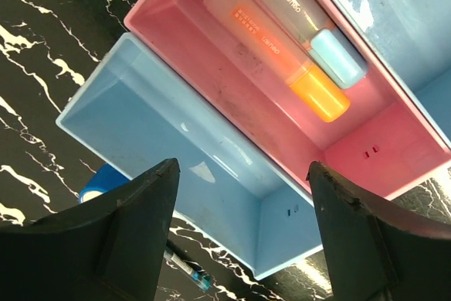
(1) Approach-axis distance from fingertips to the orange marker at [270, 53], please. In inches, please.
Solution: 3.1 in
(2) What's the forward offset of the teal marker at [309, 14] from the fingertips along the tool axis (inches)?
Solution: 3.4 in
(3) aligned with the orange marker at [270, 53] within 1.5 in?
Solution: yes
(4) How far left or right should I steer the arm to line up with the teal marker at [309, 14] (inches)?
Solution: 1.5 in right
